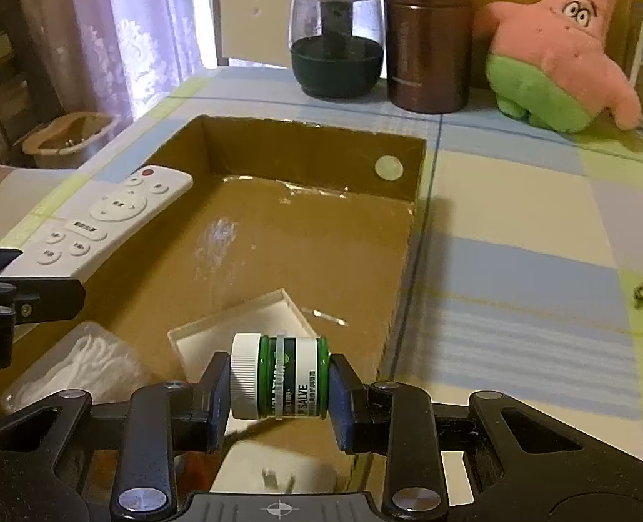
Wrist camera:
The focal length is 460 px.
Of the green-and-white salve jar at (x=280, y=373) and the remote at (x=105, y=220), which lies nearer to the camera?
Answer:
Comparing the green-and-white salve jar at (x=280, y=373) and the remote at (x=105, y=220), the smaller distance from the camera belongs to the green-and-white salve jar.
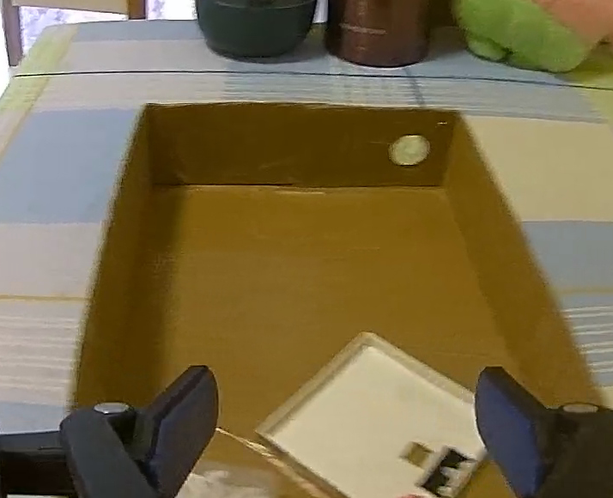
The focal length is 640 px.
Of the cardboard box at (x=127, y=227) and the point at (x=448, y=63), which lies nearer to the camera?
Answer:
Comparing the cardboard box at (x=127, y=227) and the point at (x=448, y=63), the smaller distance from the camera belongs to the cardboard box at (x=127, y=227).
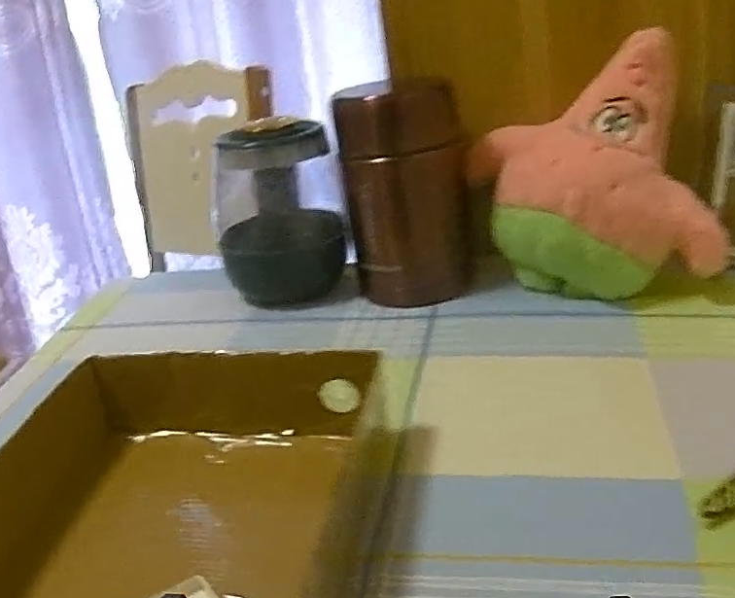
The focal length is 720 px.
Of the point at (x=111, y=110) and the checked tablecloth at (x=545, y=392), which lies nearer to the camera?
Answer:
Comparing the point at (x=111, y=110) and the checked tablecloth at (x=545, y=392), the smaller distance from the camera belongs to the checked tablecloth at (x=545, y=392).
